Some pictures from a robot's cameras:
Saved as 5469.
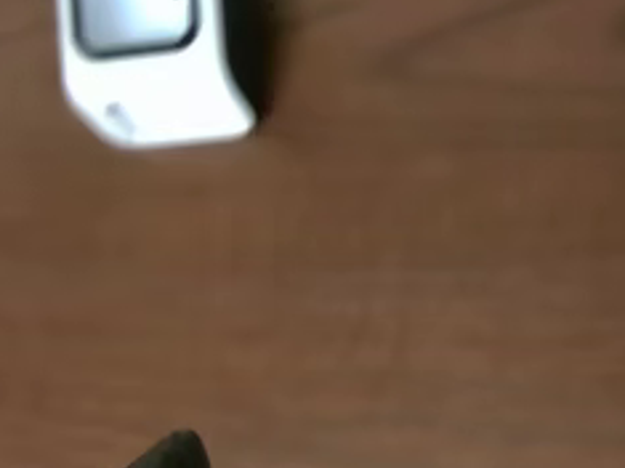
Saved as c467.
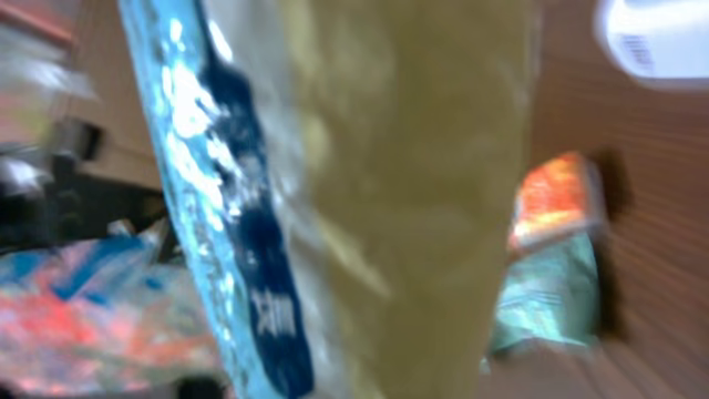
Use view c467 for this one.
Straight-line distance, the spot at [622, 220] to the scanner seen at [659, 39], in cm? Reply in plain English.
Close to 11.4 centimeters.
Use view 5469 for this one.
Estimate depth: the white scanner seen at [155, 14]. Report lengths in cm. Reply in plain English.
The camera is 45.5 centimeters from the white scanner seen at [155, 14].
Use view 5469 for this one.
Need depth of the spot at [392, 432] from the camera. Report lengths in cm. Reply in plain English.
Looks like 42.4 centimeters.
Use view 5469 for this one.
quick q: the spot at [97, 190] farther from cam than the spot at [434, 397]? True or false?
true
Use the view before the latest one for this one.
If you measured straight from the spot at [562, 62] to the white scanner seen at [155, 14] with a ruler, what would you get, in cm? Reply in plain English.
They're about 21.3 centimeters apart.
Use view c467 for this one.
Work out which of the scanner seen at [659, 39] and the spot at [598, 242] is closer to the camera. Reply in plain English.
The scanner seen at [659, 39] is in front.
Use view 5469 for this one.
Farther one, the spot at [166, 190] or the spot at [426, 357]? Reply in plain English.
I'd go with the spot at [166, 190].
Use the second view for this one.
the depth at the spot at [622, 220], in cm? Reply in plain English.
Around 24.1 centimeters.
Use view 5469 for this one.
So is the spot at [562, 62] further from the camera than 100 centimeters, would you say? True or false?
false
